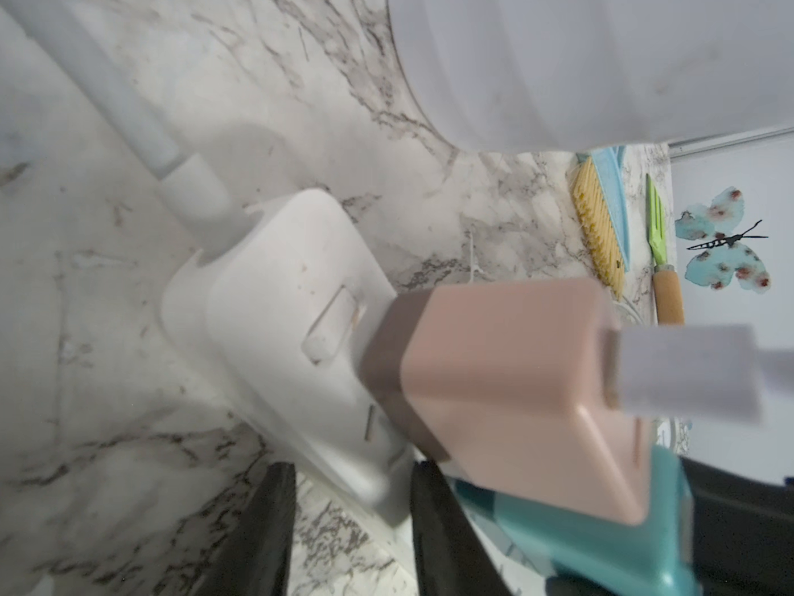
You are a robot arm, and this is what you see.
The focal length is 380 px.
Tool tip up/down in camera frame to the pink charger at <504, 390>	Up
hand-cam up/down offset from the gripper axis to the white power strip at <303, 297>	Up: 1.9 inches
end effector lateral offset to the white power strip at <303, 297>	Left: 0.3 inches
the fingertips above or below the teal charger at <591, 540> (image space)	Above
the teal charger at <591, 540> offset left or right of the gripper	Right: 2.0 inches
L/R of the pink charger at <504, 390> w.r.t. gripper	Right
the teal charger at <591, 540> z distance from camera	3.1 inches
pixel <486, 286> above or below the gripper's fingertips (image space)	Above
